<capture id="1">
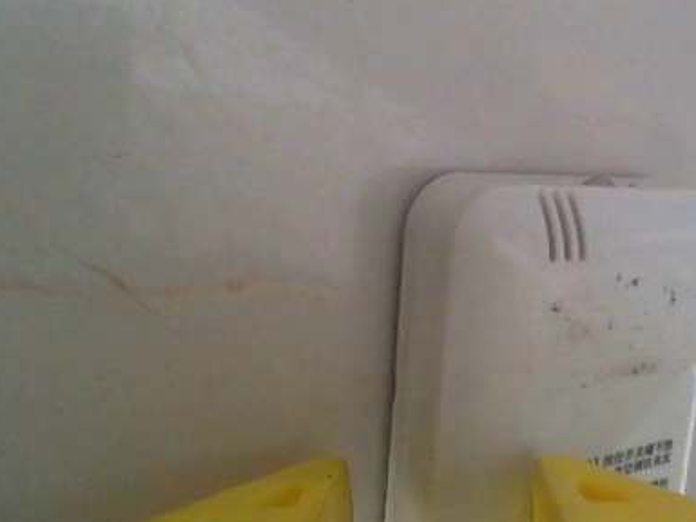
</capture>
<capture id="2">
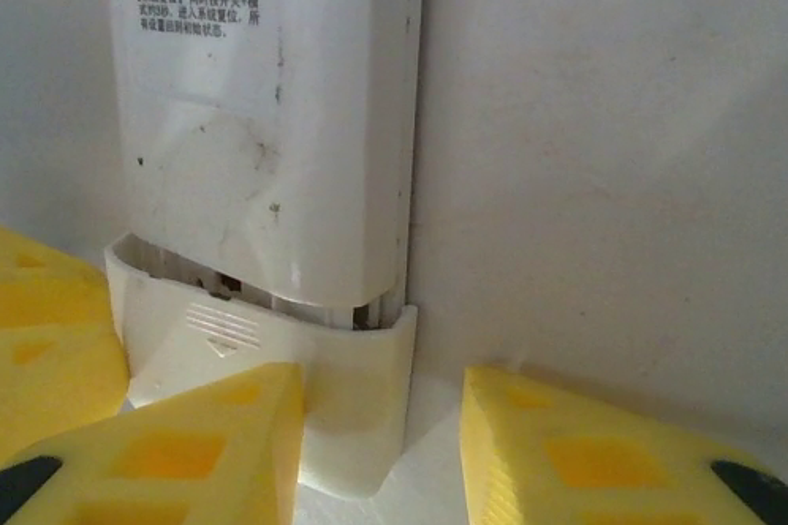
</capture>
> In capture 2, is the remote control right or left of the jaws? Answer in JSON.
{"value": "left"}
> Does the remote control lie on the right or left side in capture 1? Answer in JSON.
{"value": "right"}
